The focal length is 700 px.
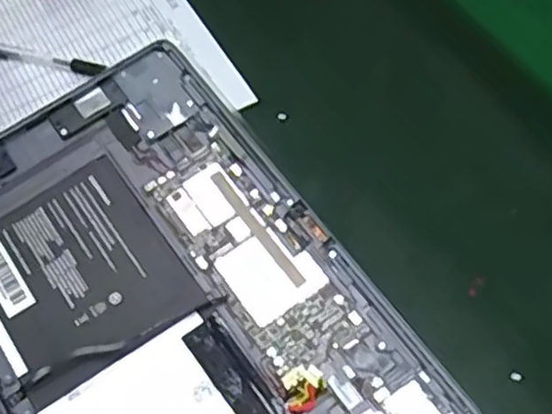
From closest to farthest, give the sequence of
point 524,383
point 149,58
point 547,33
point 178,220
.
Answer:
point 178,220 → point 149,58 → point 524,383 → point 547,33

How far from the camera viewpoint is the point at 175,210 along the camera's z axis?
344mm

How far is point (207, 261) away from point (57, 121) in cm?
11.7

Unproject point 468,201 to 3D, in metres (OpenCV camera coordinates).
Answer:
(0.138, -0.003, 0.514)

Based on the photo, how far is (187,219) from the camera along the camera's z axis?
34.0 cm

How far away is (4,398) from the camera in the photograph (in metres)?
0.30

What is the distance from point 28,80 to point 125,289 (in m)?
0.32

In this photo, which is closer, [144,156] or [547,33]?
[144,156]

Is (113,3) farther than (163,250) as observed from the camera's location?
Yes

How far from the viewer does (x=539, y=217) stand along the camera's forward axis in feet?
1.64

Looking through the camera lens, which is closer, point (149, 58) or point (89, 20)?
point (149, 58)

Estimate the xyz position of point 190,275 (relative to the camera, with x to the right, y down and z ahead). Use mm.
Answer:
(-40, 33, 327)

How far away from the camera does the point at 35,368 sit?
0.31 m

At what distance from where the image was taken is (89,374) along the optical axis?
304 millimetres

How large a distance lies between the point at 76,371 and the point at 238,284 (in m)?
0.08

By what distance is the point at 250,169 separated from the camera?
35.4 cm

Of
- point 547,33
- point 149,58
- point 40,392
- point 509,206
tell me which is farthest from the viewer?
point 547,33

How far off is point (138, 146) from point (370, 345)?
0.509 feet

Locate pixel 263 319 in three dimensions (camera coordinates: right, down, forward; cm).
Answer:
(-0.6, 5.1, 31.3)

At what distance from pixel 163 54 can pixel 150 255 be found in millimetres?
117

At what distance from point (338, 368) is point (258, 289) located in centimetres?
5.1

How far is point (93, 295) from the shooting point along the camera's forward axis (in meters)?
0.32

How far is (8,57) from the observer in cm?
58.5
